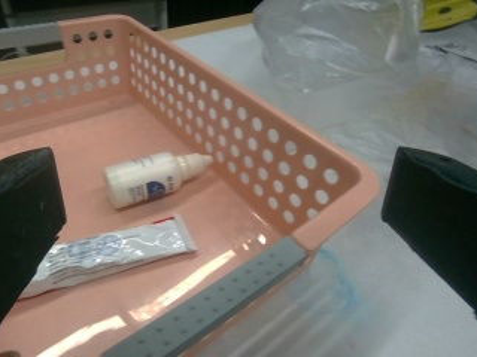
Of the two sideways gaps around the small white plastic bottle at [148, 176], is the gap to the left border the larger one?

no

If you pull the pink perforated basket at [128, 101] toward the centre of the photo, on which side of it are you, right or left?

right

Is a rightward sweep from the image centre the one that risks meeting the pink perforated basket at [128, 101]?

no

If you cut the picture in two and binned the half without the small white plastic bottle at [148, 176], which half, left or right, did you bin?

right

